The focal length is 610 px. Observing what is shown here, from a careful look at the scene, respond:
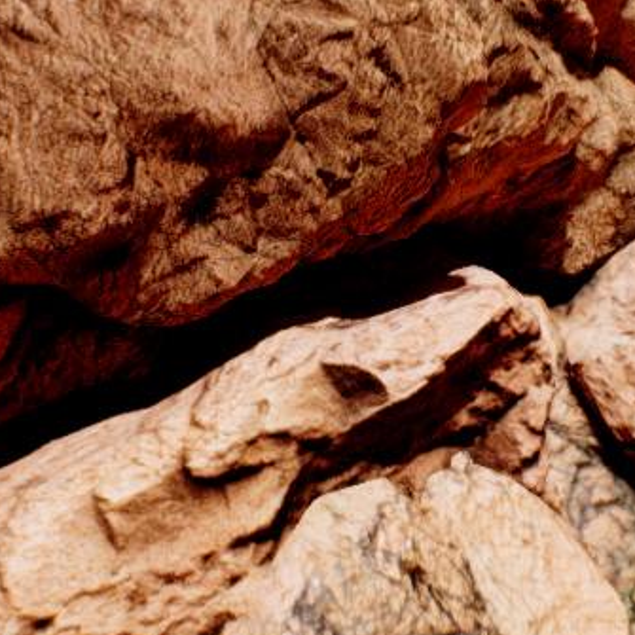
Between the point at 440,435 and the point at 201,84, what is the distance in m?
8.78

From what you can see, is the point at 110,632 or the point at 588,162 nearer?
the point at 110,632

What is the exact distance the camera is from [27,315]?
1216cm

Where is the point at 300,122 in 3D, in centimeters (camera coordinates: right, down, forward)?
(-25, -334, 1003)

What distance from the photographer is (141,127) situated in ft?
31.8

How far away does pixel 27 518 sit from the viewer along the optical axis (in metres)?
10.4

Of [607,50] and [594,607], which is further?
[607,50]

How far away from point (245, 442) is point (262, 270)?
299cm

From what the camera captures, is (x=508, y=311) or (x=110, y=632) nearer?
(x=110, y=632)

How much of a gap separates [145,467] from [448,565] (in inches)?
239

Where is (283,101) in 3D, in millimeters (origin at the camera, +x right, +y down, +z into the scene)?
(-532, -3615, 9830)

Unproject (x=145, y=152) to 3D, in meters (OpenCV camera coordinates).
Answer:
(-2.68, -2.68, 9.85)

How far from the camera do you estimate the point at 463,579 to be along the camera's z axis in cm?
1247

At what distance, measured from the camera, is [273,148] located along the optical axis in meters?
10.3

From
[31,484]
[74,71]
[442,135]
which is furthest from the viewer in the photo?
[31,484]

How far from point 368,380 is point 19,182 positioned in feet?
21.3

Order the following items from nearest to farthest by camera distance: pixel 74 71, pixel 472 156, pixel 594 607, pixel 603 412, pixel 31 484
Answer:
pixel 74 71 → pixel 31 484 → pixel 472 156 → pixel 594 607 → pixel 603 412

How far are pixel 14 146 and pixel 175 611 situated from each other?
7.71m

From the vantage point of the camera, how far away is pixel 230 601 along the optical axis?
11069 millimetres

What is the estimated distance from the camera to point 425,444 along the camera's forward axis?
43.8 ft

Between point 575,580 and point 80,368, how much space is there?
454 inches

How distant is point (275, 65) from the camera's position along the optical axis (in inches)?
380

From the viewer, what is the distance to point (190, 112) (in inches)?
376
